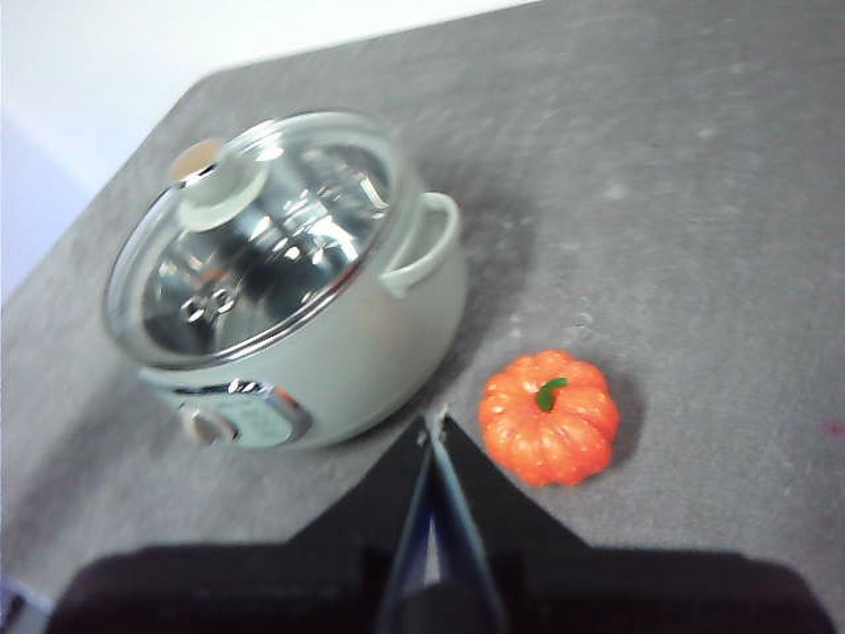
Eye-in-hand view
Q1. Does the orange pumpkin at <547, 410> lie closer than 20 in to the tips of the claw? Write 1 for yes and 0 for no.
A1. 1

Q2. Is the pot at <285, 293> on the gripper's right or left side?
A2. Easy: left.

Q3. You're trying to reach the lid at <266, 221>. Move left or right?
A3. Left, as far as I can tell.

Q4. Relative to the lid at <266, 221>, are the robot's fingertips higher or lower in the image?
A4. The robot's fingertips are lower in the image.

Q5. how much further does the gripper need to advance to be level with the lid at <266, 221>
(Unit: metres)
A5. 0.392 m ahead.

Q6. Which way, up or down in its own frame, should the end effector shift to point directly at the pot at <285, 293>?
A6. For pointing at the pot at <285, 293>, the required vertical shift in the tool frame is down.

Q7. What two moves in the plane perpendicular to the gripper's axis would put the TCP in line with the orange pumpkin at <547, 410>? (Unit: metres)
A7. It's 0.065 m to the right and 0.100 m down.

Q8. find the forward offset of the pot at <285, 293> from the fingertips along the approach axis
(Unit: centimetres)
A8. It's 39.6 cm.

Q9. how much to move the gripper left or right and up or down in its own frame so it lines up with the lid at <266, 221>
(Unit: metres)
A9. The in-plane displacement from the gripper axis to the lid at <266, 221> amounts to 0.143 m to the left and 0.038 m down.

